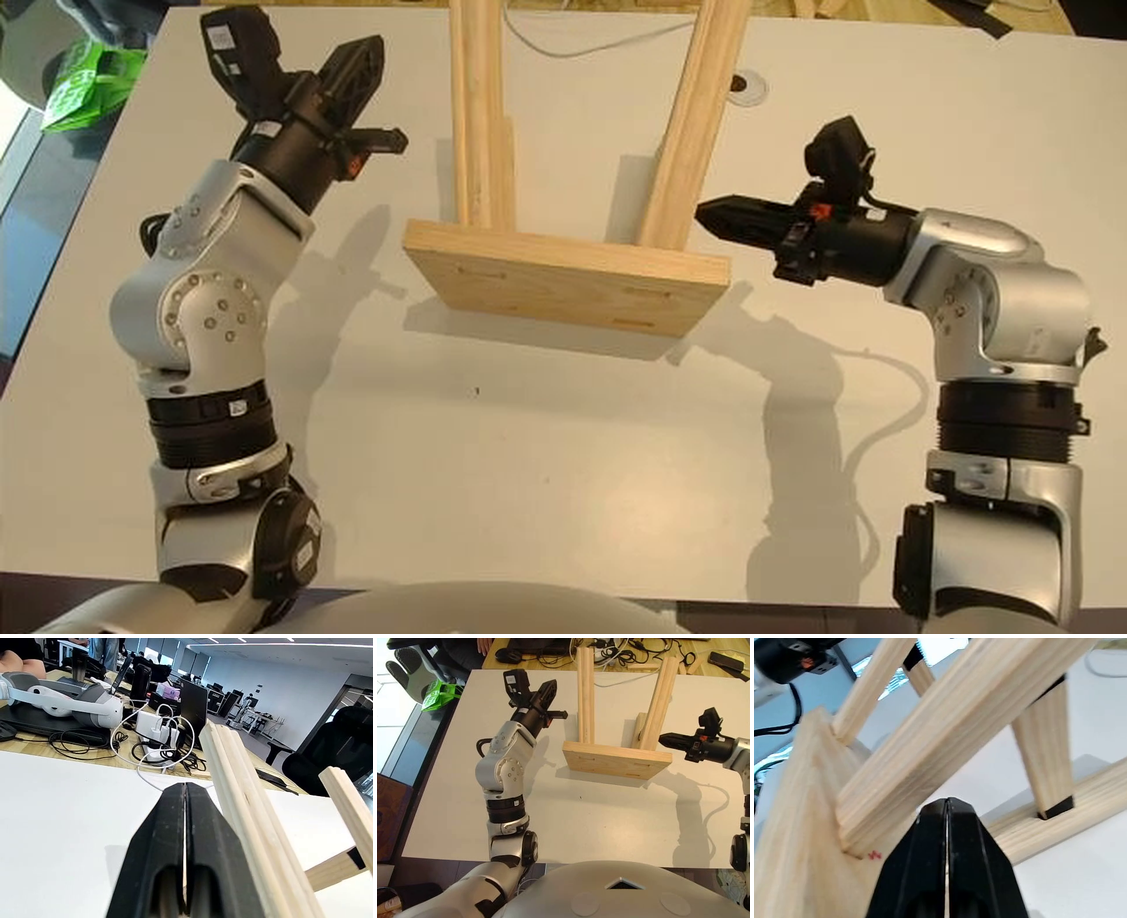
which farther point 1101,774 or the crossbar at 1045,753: point 1101,774
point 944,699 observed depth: 9.0 centimetres
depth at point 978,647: 8.9 centimetres
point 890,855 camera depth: 6.4 centimetres
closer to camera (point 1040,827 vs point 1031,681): point 1031,681
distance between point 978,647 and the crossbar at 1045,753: 6.8 centimetres
